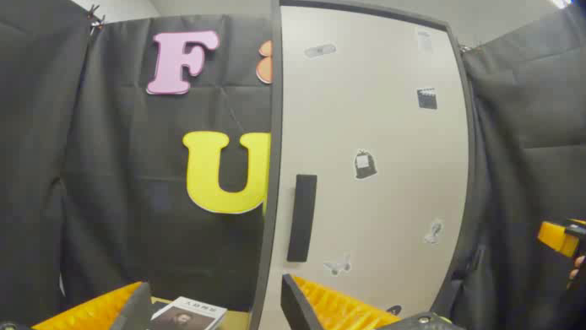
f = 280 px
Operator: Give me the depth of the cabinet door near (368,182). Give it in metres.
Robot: Looks like 0.451 m.
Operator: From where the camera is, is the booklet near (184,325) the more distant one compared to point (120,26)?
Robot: no
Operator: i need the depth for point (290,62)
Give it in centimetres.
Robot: The depth is 44.9 cm.
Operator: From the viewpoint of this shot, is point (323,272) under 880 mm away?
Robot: yes
